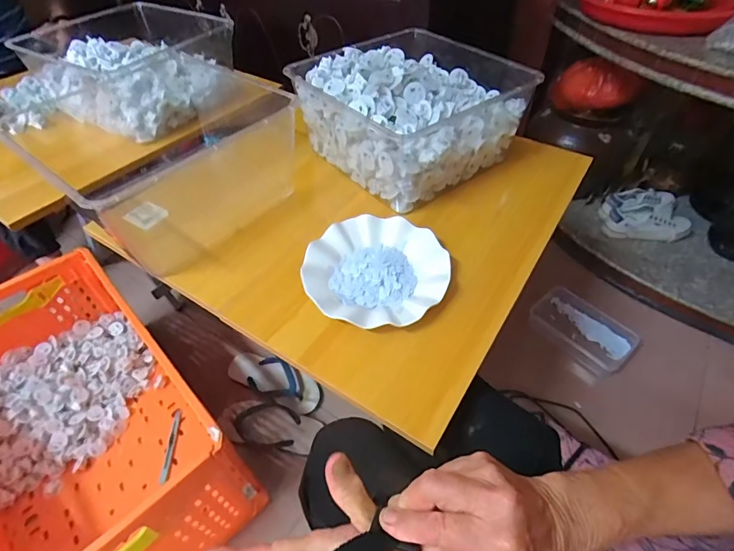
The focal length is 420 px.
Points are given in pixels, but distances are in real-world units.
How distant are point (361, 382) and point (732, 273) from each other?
47.33 inches

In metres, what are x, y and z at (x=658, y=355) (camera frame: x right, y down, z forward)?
(0.710, 0.194, 0.999)

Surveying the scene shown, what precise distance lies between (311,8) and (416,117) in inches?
21.90

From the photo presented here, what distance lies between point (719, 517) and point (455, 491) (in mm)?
202

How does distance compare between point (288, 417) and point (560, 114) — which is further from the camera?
point (560, 114)

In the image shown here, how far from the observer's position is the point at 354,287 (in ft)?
1.731

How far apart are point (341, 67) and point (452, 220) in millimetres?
297

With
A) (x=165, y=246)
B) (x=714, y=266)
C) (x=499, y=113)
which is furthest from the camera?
(x=714, y=266)

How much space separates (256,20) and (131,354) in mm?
923

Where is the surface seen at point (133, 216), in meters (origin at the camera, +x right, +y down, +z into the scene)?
(-0.354, -0.090, 0.643)

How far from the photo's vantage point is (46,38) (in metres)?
1.140

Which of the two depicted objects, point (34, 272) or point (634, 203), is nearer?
point (34, 272)

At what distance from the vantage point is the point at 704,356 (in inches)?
39.64

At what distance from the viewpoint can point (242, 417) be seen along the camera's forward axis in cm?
92.6

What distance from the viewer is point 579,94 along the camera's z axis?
1091 mm

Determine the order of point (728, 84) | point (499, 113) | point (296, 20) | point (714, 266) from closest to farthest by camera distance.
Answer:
point (499, 113) → point (728, 84) → point (296, 20) → point (714, 266)

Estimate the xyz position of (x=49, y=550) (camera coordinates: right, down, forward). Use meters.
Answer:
(-0.574, 0.498, 0.777)

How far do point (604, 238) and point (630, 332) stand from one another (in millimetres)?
307

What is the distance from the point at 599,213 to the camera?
50.06 inches

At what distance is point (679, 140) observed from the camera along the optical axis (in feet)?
3.866

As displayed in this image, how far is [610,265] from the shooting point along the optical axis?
115.3cm

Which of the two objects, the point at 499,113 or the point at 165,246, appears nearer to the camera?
the point at 165,246

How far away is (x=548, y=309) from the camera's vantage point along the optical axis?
1117 millimetres
